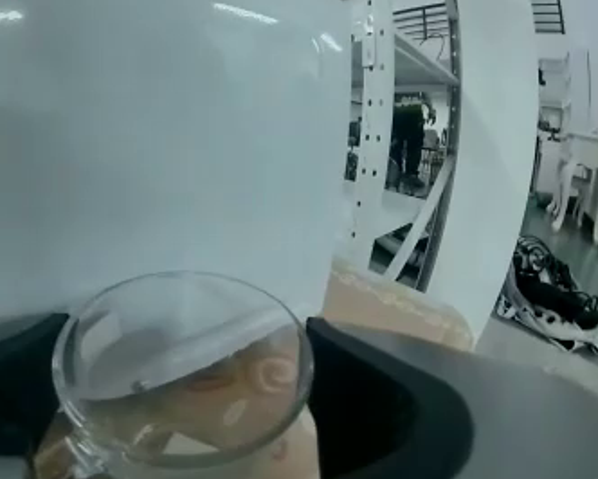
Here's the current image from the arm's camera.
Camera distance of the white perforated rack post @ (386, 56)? It's roughly 412 mm from the lens.
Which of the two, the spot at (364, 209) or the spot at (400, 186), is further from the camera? The spot at (400, 186) is more distant.
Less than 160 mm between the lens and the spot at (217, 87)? yes
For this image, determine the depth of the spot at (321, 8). The depth is 141 mm.
